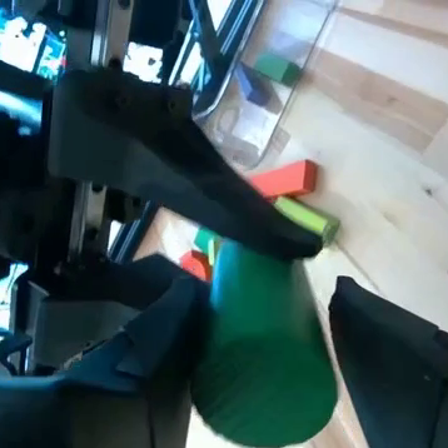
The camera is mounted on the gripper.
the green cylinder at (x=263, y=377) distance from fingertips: 3 centimetres
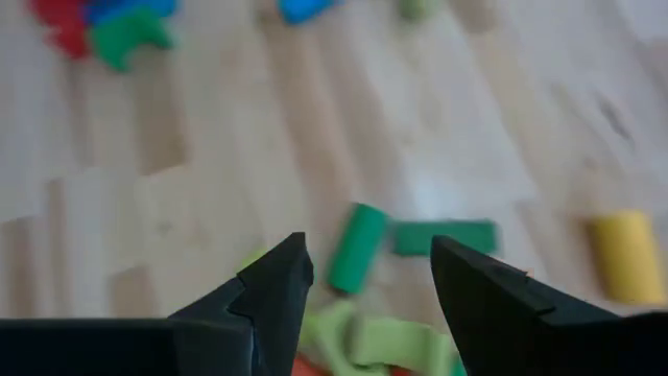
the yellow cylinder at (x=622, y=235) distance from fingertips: 21 centimetres
